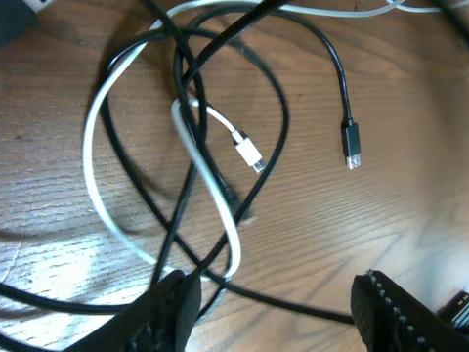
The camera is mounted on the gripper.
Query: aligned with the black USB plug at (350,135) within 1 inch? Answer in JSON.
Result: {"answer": false}
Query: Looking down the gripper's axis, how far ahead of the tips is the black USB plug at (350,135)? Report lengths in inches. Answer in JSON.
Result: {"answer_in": 7.7}
